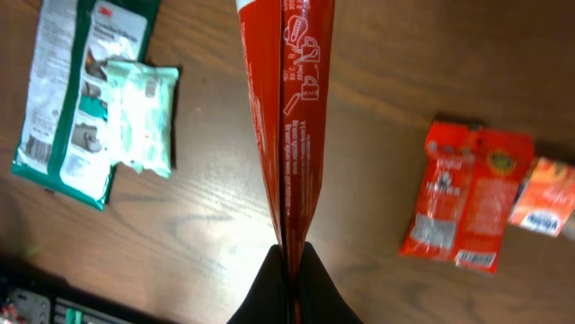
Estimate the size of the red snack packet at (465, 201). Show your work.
Actual size: about 14.9 cm
Opposite edges: (452, 260), (483, 129)
Size in pixels = sqrt((483 - 452)^2 + (260 - 129)^2) = 135 px
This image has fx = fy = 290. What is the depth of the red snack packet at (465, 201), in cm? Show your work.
Depth = focal length * actual size / size in pixels = 290 * 14.9 / 135 = 32.0 cm
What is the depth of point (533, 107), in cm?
30.8
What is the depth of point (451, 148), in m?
0.308
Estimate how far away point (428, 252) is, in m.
0.335
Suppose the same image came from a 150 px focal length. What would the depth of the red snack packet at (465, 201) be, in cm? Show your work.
Depth = focal length * actual size / size in pixels = 150 * 14.9 / 135 = 16.6 cm
